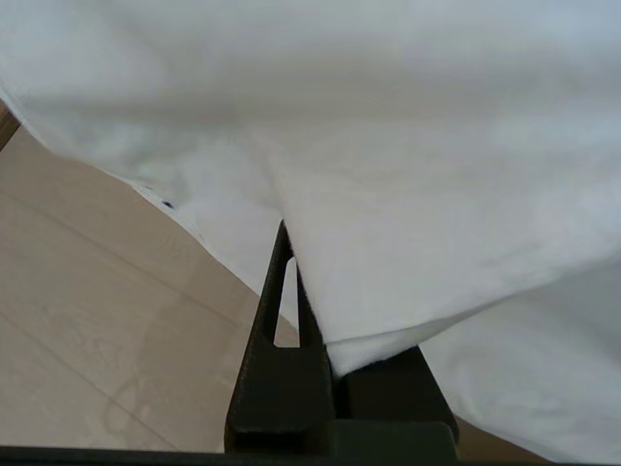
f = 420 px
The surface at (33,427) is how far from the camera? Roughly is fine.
26 inches

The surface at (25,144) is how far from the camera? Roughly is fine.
33 inches

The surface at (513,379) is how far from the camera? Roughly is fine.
10 inches

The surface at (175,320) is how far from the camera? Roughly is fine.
26 inches

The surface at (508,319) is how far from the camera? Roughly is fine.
10 inches

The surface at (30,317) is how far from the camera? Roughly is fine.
28 inches

